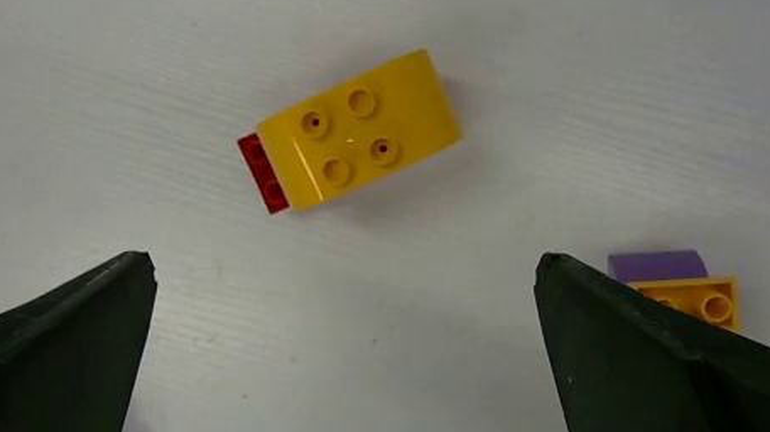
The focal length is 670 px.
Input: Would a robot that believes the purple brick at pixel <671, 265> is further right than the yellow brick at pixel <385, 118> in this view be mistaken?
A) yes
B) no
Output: B
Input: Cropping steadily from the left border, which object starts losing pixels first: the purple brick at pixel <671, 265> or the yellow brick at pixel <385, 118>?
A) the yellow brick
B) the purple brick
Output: A
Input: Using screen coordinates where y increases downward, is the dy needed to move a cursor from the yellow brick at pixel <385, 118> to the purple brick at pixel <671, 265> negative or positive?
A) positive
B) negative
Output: A
